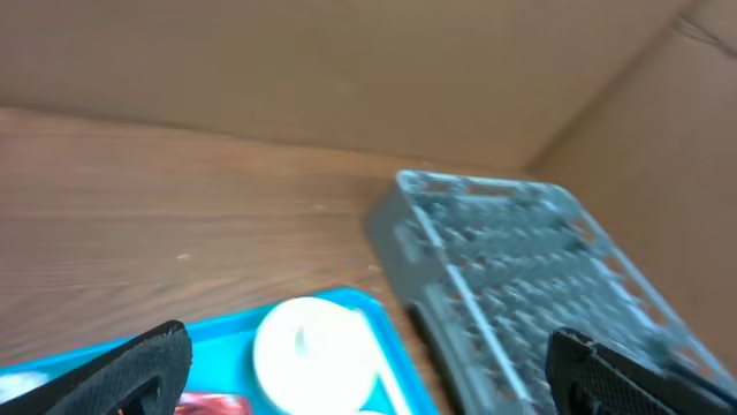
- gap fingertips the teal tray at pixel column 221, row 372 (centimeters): 31.7
